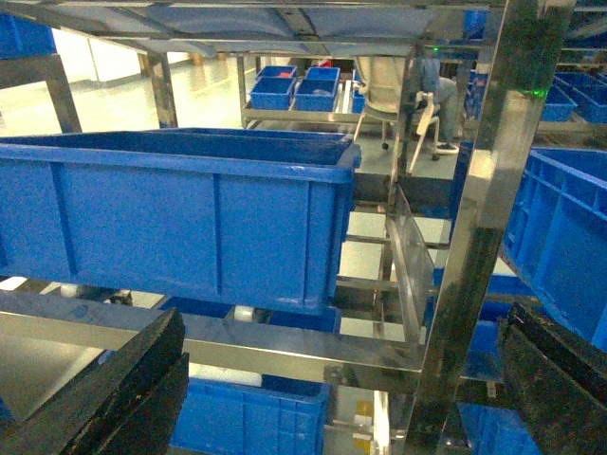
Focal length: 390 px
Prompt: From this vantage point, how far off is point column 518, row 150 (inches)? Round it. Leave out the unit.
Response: 10

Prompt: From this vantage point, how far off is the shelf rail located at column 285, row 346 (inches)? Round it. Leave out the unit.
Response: 16

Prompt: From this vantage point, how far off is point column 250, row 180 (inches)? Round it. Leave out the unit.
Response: 16

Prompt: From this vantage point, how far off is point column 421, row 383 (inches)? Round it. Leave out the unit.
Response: 15

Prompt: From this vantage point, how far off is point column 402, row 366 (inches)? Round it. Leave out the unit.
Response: 15

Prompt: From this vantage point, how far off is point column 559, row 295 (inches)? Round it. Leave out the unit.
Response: 18

